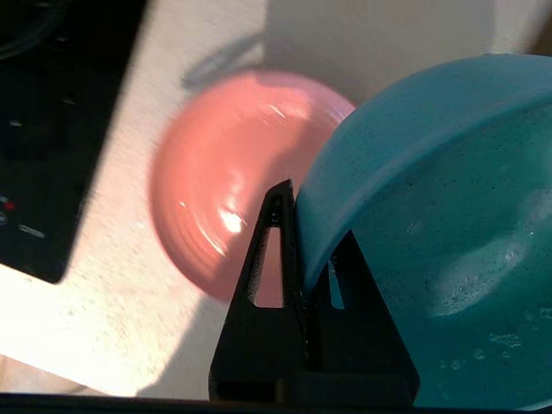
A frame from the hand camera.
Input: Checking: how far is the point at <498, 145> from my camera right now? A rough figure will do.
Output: ~15 centimeters
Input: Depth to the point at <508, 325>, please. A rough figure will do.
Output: ~17 centimeters
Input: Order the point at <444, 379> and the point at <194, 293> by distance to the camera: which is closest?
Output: the point at <444, 379>
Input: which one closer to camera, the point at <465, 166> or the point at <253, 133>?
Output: the point at <465, 166>
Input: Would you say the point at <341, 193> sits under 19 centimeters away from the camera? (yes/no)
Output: yes
